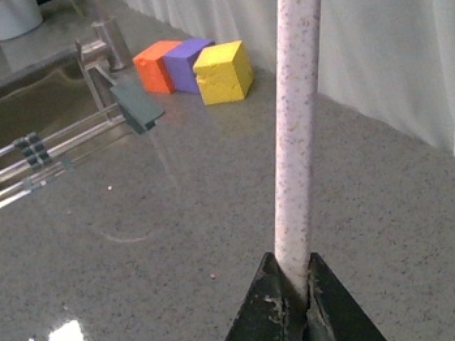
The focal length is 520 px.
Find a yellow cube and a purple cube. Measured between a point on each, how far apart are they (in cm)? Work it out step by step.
Yellow cube: pixel (224, 74), depth ~ 67.6 cm
Purple cube: pixel (180, 59), depth ~ 71.7 cm
Difference in the image plane ~ 6.8 cm
Depth difference = 71.7 - 67.6 = 4.1 cm
Straight-line distance = sqrt(difference in the image plane**2 + depth difference**2) = sqrt(6.8**2 + 4.1**2) = 7.9 cm
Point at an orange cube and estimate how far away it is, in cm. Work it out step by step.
Position in the image: (149, 61)
Edges: (151, 92), (158, 41)
Apparent span = sqrt((158 - 151)**2 + (92 - 41)**2) = 51 px
True span ~ 7.8 cm
Depth = focal length * true span / apparent span = 520 * 7.8 / 51 = 79.5 cm
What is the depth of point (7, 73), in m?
1.06
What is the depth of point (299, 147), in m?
0.09
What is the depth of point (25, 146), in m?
0.81
